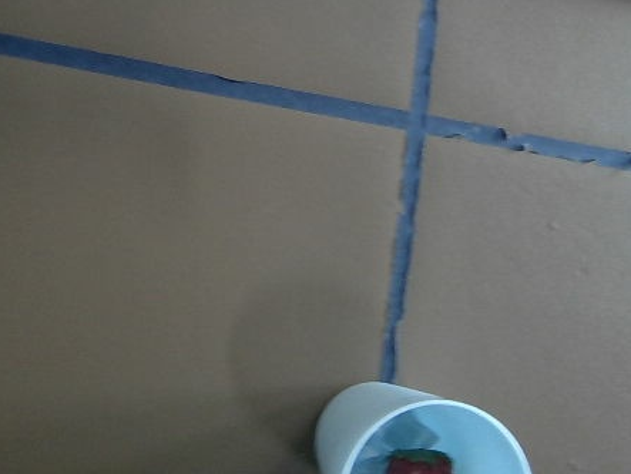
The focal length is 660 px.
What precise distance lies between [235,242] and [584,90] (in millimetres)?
208

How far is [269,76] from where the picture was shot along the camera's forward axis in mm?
338

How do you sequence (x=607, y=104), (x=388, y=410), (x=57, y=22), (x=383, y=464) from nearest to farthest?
(x=388, y=410) < (x=57, y=22) < (x=383, y=464) < (x=607, y=104)

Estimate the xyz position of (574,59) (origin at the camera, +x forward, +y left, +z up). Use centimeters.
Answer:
(36.6, -14.1, 9.7)

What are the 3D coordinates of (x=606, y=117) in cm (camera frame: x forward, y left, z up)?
(36.9, -15.9, 6.6)

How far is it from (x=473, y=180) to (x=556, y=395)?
0.124 m

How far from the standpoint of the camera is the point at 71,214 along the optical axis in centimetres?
32.1

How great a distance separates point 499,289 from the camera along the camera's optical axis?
14.14 inches

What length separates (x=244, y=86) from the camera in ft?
1.101

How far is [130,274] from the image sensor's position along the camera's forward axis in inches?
12.86

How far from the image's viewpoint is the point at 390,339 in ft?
1.146

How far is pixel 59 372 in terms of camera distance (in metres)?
0.321

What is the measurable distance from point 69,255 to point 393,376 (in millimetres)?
176

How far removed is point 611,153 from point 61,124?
292 millimetres

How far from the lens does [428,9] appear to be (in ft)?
1.155

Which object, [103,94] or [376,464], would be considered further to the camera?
[376,464]

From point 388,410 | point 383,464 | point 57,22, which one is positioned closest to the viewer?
point 388,410

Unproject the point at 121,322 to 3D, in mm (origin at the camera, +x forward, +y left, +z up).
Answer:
(326, 96, -42)

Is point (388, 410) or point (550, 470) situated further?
point (550, 470)

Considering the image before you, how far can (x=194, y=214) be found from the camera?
332 mm

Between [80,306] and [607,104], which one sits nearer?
[80,306]

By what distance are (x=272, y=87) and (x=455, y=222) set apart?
0.392 ft

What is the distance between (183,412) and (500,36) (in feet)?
0.847
